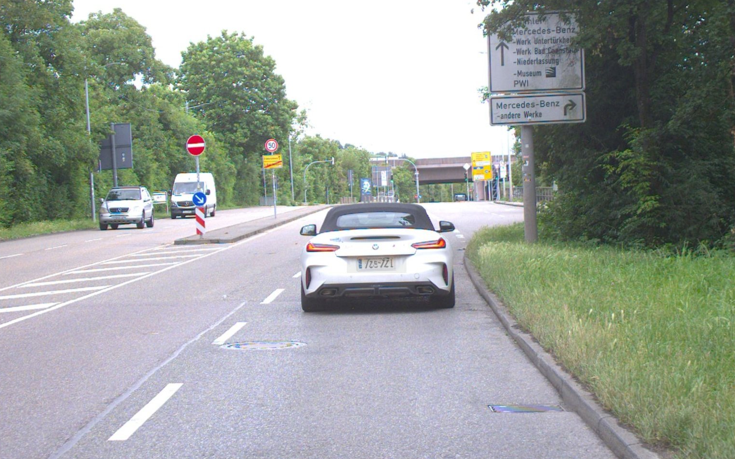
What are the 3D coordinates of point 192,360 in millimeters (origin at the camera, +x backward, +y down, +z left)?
(-14949, 1177, 1587)

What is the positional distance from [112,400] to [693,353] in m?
4.19

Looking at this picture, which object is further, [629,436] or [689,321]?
[689,321]

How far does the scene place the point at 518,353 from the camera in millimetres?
15109

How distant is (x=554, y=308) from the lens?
51.8 feet

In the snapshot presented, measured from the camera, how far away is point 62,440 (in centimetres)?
1005

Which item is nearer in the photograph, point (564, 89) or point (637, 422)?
point (637, 422)

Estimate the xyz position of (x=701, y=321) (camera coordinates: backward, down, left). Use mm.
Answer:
(-12986, 720, -2621)

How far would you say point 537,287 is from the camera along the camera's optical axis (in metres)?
18.0

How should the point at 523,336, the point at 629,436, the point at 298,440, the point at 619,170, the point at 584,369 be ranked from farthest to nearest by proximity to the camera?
the point at 619,170
the point at 523,336
the point at 584,369
the point at 298,440
the point at 629,436

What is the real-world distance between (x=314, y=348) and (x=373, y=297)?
2903 millimetres

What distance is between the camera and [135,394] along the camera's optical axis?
12479mm

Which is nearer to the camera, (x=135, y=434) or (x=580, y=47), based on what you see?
(x=135, y=434)

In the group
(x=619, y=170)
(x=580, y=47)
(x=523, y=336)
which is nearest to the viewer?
(x=523, y=336)

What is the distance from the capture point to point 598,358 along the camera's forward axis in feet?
39.0

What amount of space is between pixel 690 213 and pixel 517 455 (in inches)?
947

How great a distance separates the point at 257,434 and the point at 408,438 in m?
1.00

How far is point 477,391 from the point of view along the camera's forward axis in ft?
40.1

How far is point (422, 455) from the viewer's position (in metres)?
9.37

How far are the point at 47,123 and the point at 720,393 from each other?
177 ft

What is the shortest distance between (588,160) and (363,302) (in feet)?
61.0

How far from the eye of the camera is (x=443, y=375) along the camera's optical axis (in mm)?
13440

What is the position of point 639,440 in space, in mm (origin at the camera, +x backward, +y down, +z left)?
(-9081, 1150, -1494)
